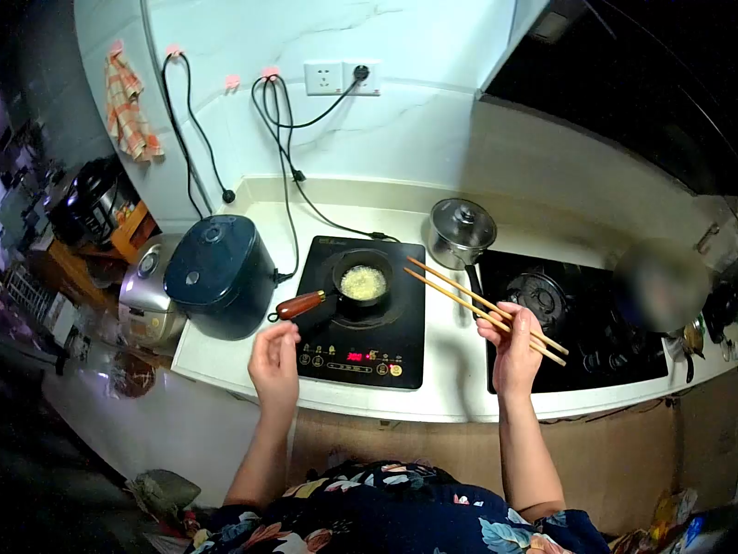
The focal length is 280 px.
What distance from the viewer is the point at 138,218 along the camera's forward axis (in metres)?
0.621

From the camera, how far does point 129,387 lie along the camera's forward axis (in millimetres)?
949

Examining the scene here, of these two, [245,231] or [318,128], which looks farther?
[318,128]

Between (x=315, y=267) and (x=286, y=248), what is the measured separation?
6.11 inches

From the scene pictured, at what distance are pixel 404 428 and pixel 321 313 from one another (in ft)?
2.817

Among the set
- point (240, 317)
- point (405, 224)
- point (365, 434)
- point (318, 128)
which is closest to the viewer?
point (240, 317)

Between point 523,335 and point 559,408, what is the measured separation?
0.318m

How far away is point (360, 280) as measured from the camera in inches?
23.68

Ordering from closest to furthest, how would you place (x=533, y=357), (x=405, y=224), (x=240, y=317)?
(x=533, y=357)
(x=240, y=317)
(x=405, y=224)

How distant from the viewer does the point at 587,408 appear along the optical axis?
17.45 inches

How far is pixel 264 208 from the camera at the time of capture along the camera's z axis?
0.796 m

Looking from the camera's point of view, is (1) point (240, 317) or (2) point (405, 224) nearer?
(1) point (240, 317)

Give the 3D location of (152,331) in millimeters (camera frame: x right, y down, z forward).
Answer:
(-521, 129, 528)

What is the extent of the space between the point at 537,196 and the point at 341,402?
73.7 centimetres

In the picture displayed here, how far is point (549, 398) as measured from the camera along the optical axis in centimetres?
46.7

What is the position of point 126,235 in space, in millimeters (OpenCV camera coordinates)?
(-705, -123, 593)

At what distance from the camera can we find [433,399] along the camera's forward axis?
0.516m

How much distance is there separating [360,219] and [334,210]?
84mm

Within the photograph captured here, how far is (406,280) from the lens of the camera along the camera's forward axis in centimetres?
61.3

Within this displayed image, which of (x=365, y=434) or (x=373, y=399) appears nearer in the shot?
(x=373, y=399)

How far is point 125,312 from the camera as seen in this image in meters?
0.519

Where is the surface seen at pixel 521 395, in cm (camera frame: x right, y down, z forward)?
(19.7, 15.3, 30.8)

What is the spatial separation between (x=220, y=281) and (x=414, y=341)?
0.386m
